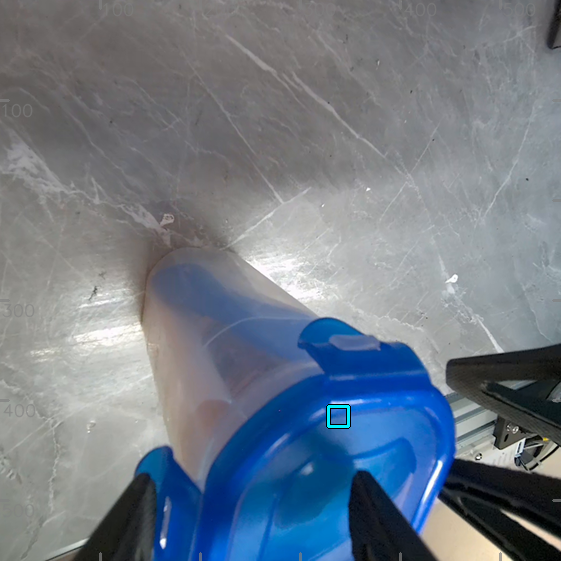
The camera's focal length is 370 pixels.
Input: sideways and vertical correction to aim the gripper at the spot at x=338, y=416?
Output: Approximately 19 millimeters to the right and 25 millimeters up.
